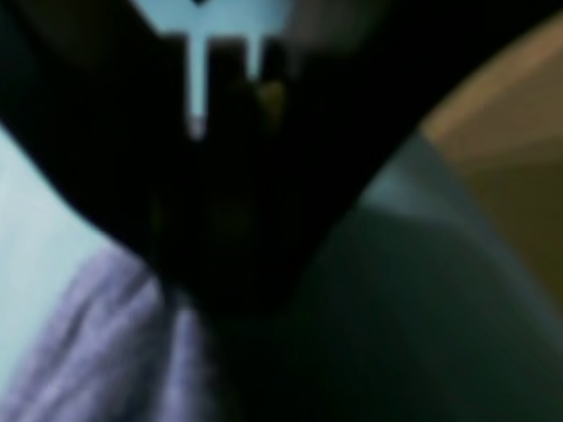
(1) what's the gap in depth from the spot at pixel 293,355 to the spot at pixel 5,238
In inches, please. Answer in JSON.
Solution: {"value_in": 5.8}
(2) what's the gap in depth from the spot at pixel 392,264 to the spot at pixel 24,212
In inches, please. Answer in JSON.
Solution: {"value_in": 5.9}
(3) Say how far the spot at pixel 293,355 is from the spot at pixel 392,264. In inches, please. Answer in JSON.
Solution: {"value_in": 0.9}
